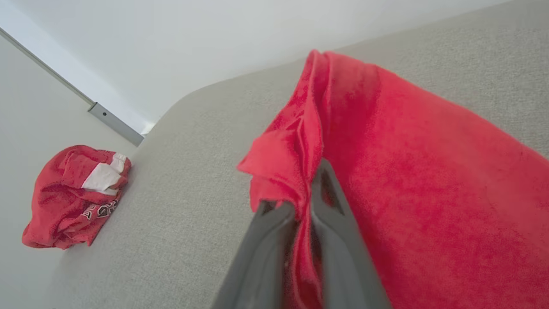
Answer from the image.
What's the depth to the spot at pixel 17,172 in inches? roughly 41.9 inches
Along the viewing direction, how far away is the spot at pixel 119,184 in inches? roughly 21.4 inches
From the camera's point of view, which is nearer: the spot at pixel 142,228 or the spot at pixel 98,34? the spot at pixel 142,228
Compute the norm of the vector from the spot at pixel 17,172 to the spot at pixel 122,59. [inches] roughly 19.2 inches
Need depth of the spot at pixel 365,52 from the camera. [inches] roughly 15.2 inches
